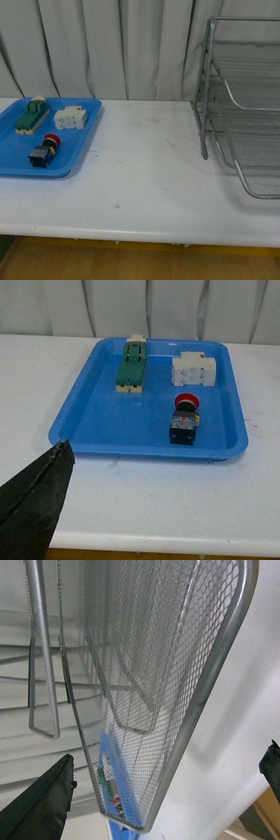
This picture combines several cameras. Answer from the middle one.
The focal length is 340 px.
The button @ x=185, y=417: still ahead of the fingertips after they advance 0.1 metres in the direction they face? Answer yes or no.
yes
